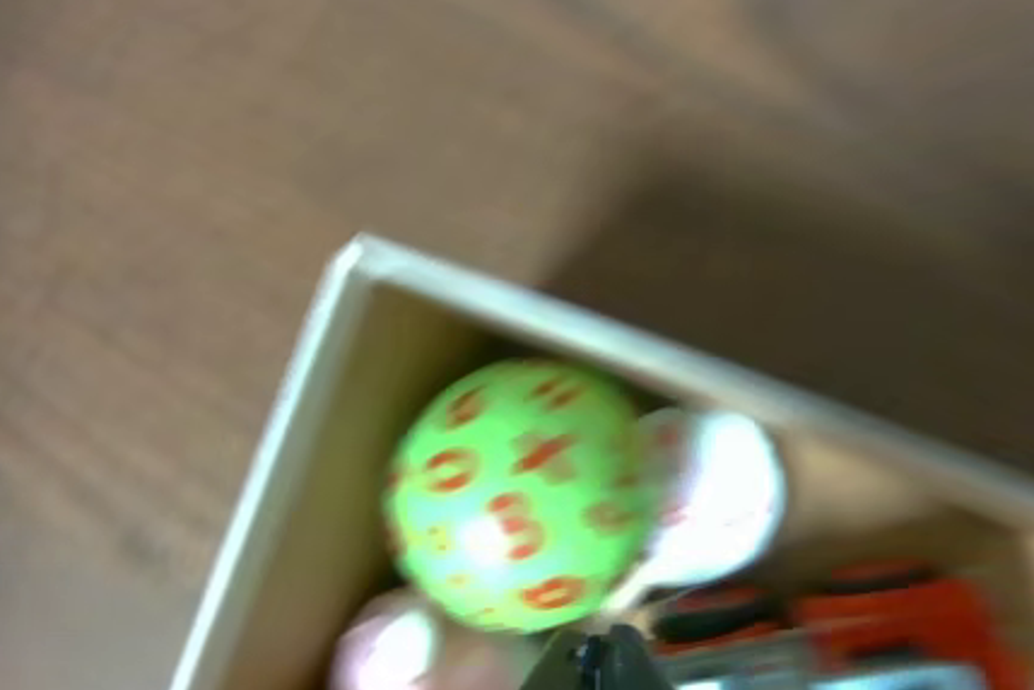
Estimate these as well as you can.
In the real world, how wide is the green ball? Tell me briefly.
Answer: 0.058 metres wide.
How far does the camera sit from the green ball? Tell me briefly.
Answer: Roughly 0.164 metres.
